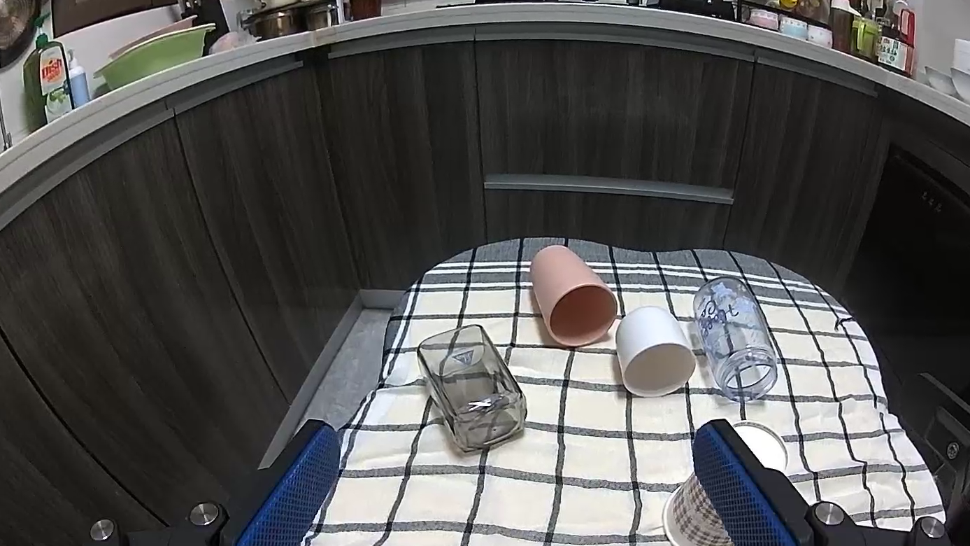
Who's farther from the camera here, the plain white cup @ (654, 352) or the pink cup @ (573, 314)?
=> the pink cup
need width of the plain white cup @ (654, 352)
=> 6.3 cm
